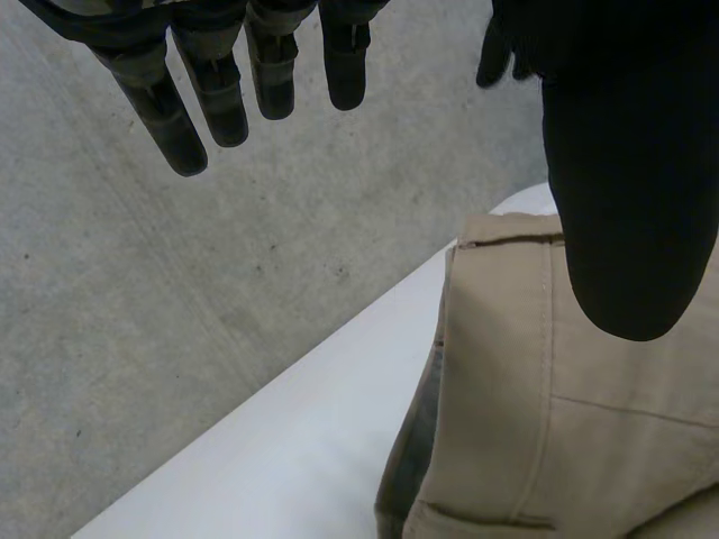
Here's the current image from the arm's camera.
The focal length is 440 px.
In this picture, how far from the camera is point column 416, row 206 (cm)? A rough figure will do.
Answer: Approximately 81 cm
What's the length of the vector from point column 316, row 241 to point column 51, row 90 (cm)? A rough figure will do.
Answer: Approximately 40 cm
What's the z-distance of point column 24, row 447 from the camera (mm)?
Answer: Approximately 525 mm
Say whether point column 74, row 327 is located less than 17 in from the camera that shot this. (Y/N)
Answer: N
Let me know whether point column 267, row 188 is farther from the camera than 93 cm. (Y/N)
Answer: N
